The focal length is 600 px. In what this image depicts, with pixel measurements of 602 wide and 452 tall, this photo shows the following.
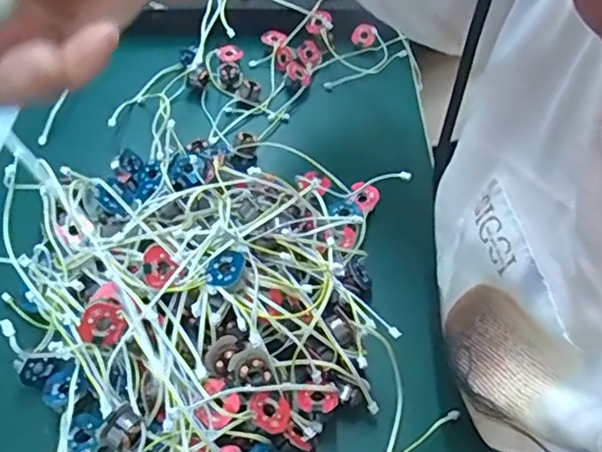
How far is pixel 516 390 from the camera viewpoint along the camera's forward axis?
0.233 meters

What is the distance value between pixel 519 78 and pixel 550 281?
0.278 feet

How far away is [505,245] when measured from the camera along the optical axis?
0.245 meters

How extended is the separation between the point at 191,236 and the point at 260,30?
259mm

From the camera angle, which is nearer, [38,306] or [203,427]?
[203,427]

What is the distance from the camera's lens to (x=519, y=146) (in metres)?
0.245

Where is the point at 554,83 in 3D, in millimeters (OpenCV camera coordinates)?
(97, -55, 230)

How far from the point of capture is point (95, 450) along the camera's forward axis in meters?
0.268

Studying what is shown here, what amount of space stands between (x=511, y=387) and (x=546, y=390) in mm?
17

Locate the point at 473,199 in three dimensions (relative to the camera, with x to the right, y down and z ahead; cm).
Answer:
(7.7, -1.2, 26.8)

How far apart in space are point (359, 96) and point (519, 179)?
10.01 inches

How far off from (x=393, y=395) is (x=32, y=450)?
0.571ft

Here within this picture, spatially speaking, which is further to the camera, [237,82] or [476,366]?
[237,82]

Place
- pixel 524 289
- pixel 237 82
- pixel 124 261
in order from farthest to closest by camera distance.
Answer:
pixel 237 82
pixel 124 261
pixel 524 289

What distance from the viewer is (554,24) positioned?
0.750ft

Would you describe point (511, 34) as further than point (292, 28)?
No

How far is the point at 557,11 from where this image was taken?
0.226m

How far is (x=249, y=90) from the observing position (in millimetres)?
451

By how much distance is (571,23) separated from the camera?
220 millimetres

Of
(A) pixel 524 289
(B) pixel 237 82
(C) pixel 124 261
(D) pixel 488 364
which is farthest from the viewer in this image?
(B) pixel 237 82

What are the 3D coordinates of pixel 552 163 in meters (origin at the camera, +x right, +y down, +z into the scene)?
(0.096, -0.024, 0.229)

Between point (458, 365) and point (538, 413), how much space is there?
0.170ft

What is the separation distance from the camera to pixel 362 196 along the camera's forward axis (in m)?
0.384
